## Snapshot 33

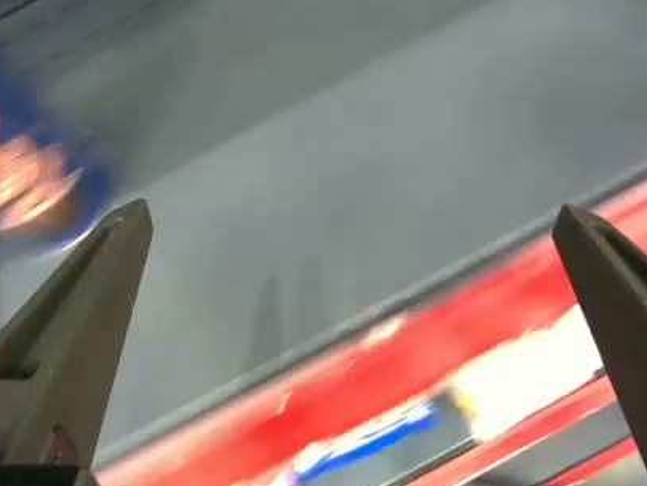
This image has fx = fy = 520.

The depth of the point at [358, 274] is 0.235 m.
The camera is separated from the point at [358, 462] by 0.582 m.
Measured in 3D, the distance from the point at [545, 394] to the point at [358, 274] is 0.433 m.
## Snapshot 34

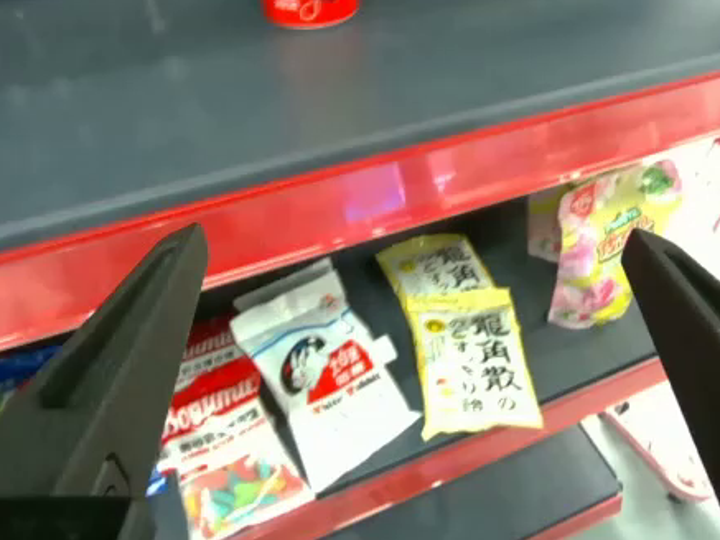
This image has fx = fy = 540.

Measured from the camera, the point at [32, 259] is 0.223 m away.
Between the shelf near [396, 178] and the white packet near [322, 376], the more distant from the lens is the white packet.
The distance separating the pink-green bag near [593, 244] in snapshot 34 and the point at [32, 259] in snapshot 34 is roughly 0.546 m.
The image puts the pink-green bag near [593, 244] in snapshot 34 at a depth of 0.599 m.
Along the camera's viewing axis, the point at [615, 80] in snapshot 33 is 0.251 m out.
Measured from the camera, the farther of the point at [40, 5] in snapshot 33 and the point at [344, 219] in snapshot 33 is the point at [40, 5] in snapshot 33.
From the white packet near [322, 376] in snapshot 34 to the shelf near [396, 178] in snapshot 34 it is 0.389 m.
